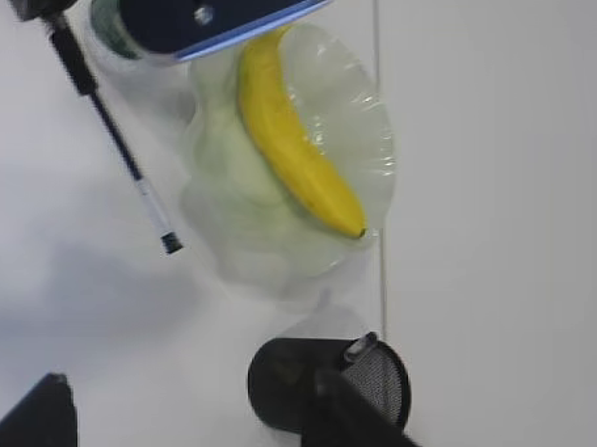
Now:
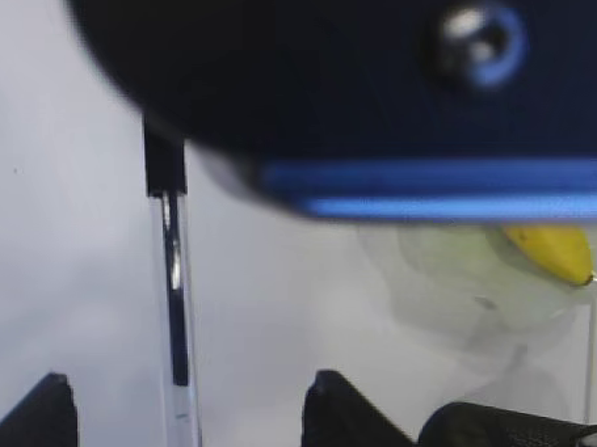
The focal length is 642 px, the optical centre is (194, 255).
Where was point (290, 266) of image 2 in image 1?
[130, 249]
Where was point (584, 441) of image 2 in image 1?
[348, 350]
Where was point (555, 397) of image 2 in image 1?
[357, 326]
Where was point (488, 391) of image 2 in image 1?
[303, 327]
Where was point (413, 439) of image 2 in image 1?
[246, 373]
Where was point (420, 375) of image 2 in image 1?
[246, 322]
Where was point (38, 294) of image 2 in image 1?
out of view
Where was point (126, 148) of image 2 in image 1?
out of view
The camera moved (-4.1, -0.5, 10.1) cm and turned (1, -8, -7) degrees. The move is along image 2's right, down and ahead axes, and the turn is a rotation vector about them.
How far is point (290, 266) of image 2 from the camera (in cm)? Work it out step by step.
Match in image 1: (130, 249)
Lens distortion: small
With the camera's turn undone = (130, 249) rotated by (-1, 8, 7) degrees = (220, 258)
Parallax in x = 220 - 290 = -70 px
Pixels from centre = 220 - 194 = 26 px
Depth = (focal length * move right - pixels from centre * move ahead) / parallax = (642 * (-4.1) - 26 * 10.1) / (-70) = (-2632.2 - 262.6) / (-70) = -2894.8 / (-70) = 41.4 cm
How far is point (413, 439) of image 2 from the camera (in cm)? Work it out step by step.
Match in image 1: (246, 373)
Lens distortion: small
With the camera's turn undone = (246, 373) rotated by (-1, 8, 7) degrees = (322, 398)
Parallax in x = 322 - 413 = -91 px
Pixels from centre = 322 - 194 = 128 px
Depth = (focal length * move right - pixels from centre * move ahead) / parallax = (642 * (-4.1) - 128 * 10.1) / (-91) = (-2632.2 - 1292.8) / (-91) = -3925 / (-91) = 43.1 cm
